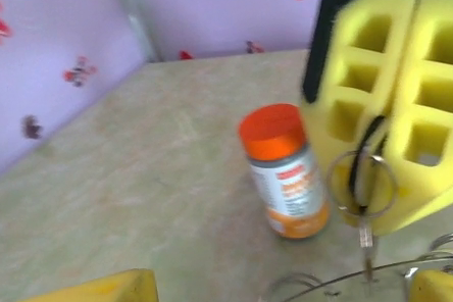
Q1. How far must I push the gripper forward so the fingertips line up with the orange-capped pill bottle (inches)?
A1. 7.2 inches.

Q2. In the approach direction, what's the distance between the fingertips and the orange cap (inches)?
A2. 7.5 inches.

